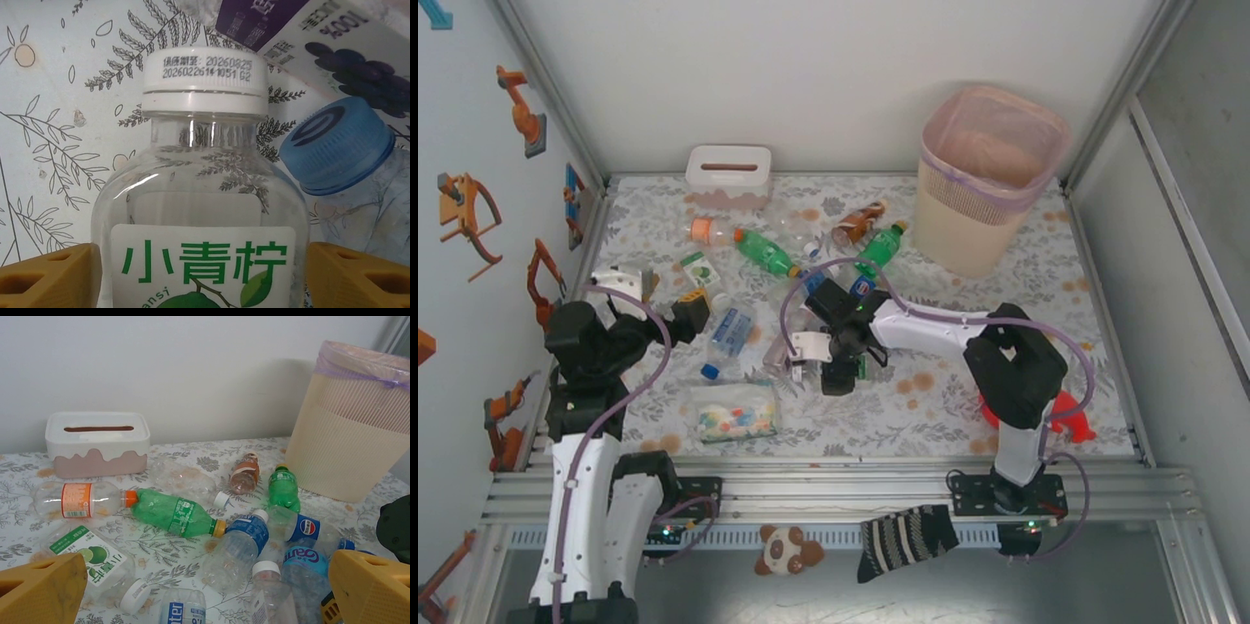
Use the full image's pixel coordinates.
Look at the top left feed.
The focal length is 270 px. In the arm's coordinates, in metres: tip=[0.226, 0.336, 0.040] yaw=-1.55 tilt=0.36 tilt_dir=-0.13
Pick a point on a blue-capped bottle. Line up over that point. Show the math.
Blue-capped bottle: pixel (339, 151)
Spot straight below the gripper: (203, 256)
Error right in the picture: about 0.039 m
Error up in the picture: about 0.036 m
Picture right, in the arm's axes = (cos(yaw), sin(yaw)) = (cos(-1.55), sin(-1.55)) = (0.021, -1.000)
Picture up, in the arm's axes = (-sin(yaw), cos(yaw)) = (1.000, 0.021)
Move = error right * picture right + error up * picture up = 0.039 * (0.021, -1.000) + 0.036 * (1.000, 0.021) = (0.037, -0.038) m
New position = tip + move = (0.226, 0.336) + (0.037, -0.038) = (0.263, 0.298) m
Distance to move = sqrt(0.037^2 + (-0.038)^2) = 0.053 m
Already lined up (within 0.02 m)? 0.053 >= 0.02, so no
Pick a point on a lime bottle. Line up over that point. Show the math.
Lime bottle: pixel (201, 199)
Spot straight below the gripper: (203, 256)
Error right in the picture: about -0.001 m
Error up in the picture: about 0.025 m
Picture right, in the arm's axes = (cos(yaw), sin(yaw)) = (cos(-1.55), sin(-1.55)) = (0.021, -1.000)
Picture up, in the arm's axes = (-sin(yaw), cos(yaw)) = (1.000, 0.021)
Move = error right * picture right + error up * picture up = -0.001 * (0.021, -1.000) + 0.025 * (1.000, 0.021) = (0.025, 0.002) m
New position = tip + move = (0.226, 0.336) + (0.025, 0.002) = (0.251, 0.338) m
Distance to move = sqrt(0.025^2 + 0.002^2) = 0.025 m
Already lined up (within 0.02 m)? 0.025 >= 0.02, so no
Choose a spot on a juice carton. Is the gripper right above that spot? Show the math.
Juice carton: pixel (339, 41)
Spot straight below the gripper: (203, 256)
Error right in the picture: about 0.034 m
Error up in the picture: about 0.065 m
Picture right, in the arm's axes = (cos(yaw), sin(yaw)) = (cos(-1.55), sin(-1.55)) = (0.021, -1.000)
Picture up, in the arm's axes = (-sin(yaw), cos(yaw)) = (1.000, 0.021)
Move = error right * picture right + error up * picture up = 0.034 * (0.021, -1.000) + 0.065 * (1.000, 0.021) = (0.066, -0.033) m
New position = tip + move = (0.226, 0.336) + (0.066, -0.033) = (0.292, 0.303) m
Distance to move = sqrt(0.066^2 + (-0.033)^2) = 0.074 m
Lined up (within 0.02 m)? 0.074 >= 0.02, so no
